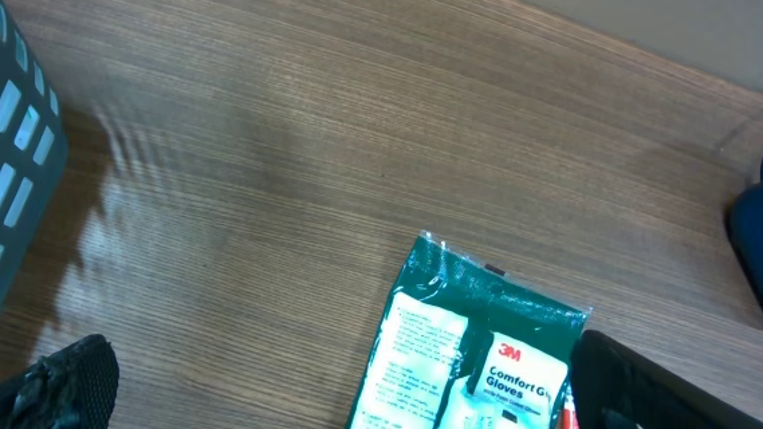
lateral move to align with the green package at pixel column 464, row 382	right by 7.8 centimeters
depth reading for the green package	28.1 centimeters
Aim at the green package image vertical direction	down
